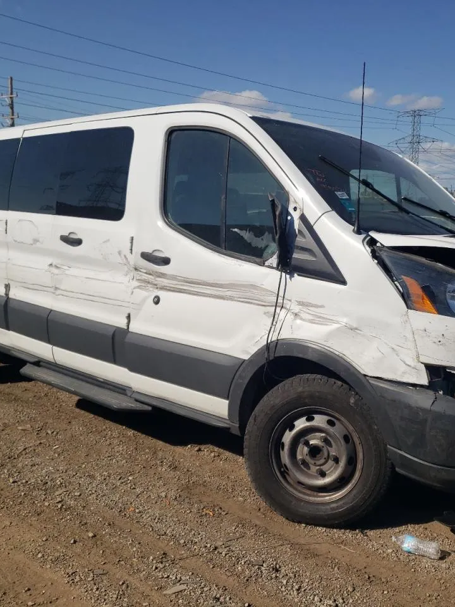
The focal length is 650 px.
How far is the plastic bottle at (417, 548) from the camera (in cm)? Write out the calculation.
Opposite edges: (393, 539), (441, 552)
Real size ≈ 26.3 cm
Size in pixels = √((441 − 393)² + (552 − 539)²) = 50 px
Depth = focal length × real size ÷ size in pixels = 650 × 26.3 ÷ 50 = 341.9 cm
